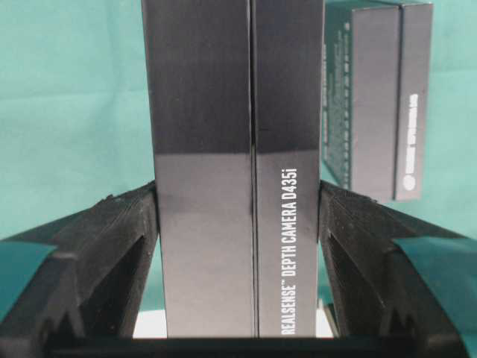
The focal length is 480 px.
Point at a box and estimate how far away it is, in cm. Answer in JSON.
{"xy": [287, 27], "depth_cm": 13.8}
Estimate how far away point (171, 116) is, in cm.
14.5
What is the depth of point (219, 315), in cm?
16.5
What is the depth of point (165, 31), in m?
0.137
